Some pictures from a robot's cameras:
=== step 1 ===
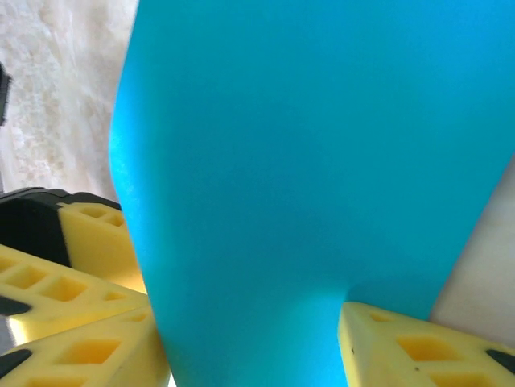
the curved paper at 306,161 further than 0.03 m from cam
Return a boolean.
true
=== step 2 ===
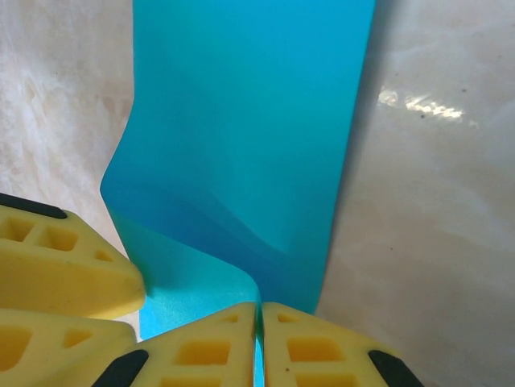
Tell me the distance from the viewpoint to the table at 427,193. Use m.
0.068
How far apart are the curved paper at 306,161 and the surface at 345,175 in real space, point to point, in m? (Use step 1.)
0.010
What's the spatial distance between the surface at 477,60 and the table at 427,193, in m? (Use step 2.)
0.027
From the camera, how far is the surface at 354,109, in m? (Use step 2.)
0.074
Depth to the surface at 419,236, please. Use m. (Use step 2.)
0.071
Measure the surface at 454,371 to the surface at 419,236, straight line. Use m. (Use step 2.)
0.033
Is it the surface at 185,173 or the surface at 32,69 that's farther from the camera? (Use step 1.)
surface at 32,69
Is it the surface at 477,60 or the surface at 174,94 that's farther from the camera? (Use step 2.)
surface at 174,94
